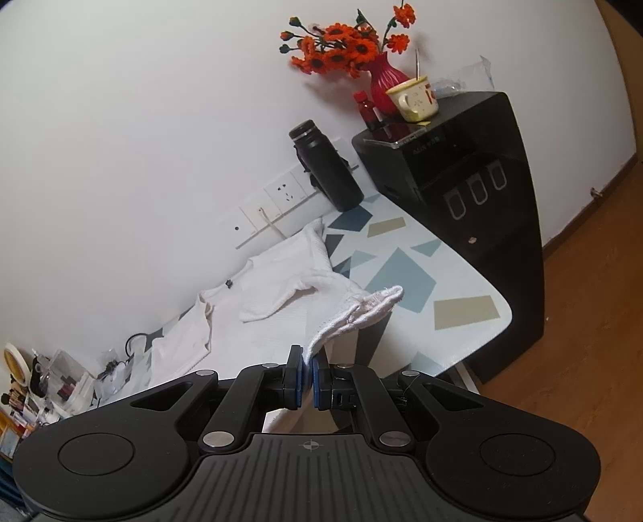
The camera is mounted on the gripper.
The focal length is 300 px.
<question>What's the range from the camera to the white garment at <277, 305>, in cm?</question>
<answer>Estimated at 61 centimetres.</answer>
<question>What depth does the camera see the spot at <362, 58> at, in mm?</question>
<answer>Somewhere near 530 millimetres.</answer>
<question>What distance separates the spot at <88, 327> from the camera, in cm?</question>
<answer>Close to 94 centimetres.</answer>
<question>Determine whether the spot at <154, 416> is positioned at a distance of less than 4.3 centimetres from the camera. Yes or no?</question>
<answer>No</answer>
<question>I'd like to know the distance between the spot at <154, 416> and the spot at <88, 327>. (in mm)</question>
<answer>Somewhere around 1211 millimetres.</answer>
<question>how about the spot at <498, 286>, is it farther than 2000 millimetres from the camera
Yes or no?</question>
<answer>No</answer>
